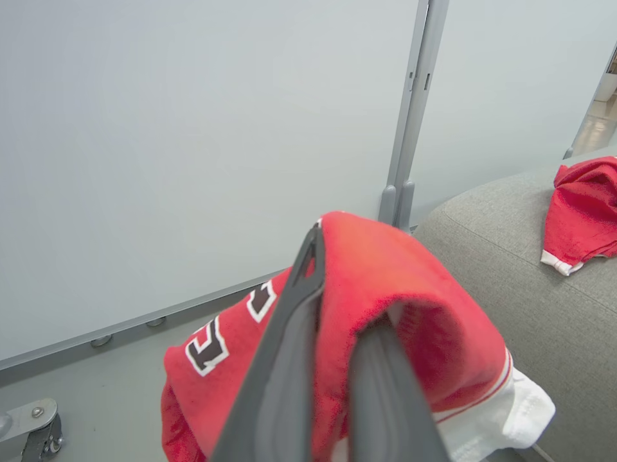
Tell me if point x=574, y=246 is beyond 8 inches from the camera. yes
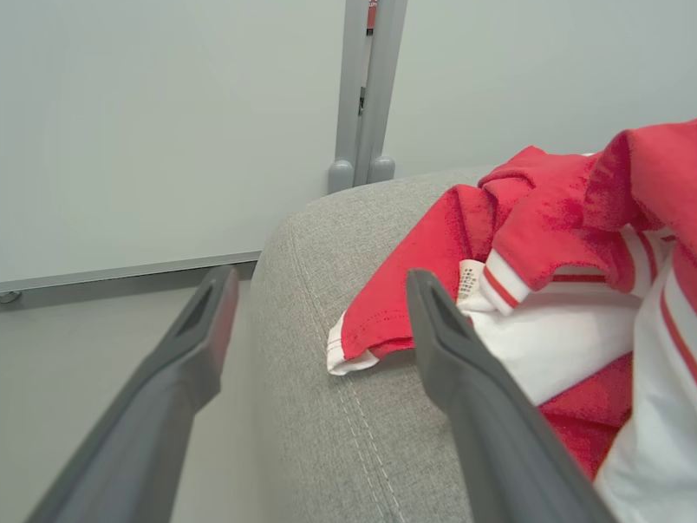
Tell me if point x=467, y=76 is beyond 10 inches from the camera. yes
